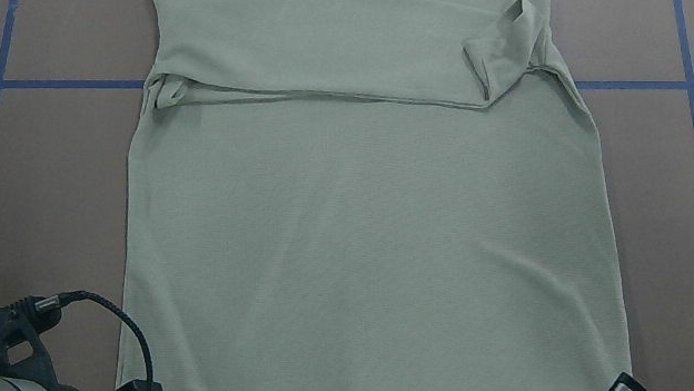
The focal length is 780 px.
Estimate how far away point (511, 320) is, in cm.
80.1
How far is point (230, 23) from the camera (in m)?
0.918
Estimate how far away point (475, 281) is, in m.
0.817
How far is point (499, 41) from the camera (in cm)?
90.5
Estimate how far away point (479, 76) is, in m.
0.890
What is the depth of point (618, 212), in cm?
84.8
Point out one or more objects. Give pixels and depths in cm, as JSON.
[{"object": "olive green long-sleeve shirt", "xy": [416, 237], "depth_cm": 83.5}]
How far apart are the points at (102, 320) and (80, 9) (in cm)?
37.9
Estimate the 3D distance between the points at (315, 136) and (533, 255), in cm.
27.1
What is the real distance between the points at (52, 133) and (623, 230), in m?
0.640
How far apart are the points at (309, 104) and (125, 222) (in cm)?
24.1
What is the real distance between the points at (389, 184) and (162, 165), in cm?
25.2
